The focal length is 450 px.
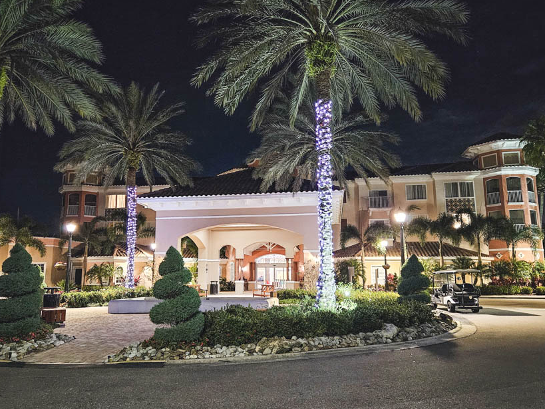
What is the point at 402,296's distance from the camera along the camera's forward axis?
1766 centimetres

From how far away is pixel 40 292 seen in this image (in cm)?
1195

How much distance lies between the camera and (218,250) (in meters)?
30.7

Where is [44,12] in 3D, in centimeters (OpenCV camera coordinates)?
(-781, -659, 1512)

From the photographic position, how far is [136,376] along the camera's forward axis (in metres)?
8.31

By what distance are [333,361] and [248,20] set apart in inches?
437

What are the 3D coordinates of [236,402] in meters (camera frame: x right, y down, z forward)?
(-0.52, 2.84, 6.58)

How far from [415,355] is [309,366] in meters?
2.61

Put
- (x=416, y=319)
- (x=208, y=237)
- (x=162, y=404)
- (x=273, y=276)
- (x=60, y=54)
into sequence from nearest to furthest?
(x=162, y=404)
(x=416, y=319)
(x=60, y=54)
(x=208, y=237)
(x=273, y=276)

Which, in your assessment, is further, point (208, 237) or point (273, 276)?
point (273, 276)

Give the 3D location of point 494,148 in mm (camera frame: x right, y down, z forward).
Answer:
(22112, -5573, 46257)

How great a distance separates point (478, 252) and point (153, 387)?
126 feet

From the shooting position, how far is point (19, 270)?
37.5 feet

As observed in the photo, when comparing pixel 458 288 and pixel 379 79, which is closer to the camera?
pixel 379 79

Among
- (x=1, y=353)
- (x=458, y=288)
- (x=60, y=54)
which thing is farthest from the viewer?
(x=458, y=288)

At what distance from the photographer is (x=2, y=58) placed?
50.3ft

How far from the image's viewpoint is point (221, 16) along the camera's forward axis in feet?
49.1

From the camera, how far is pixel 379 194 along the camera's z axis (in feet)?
154

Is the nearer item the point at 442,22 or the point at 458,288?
the point at 442,22

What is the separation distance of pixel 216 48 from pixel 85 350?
34.0 feet

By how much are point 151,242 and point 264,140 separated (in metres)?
27.1

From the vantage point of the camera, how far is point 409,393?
277 inches

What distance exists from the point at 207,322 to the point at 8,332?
487 centimetres
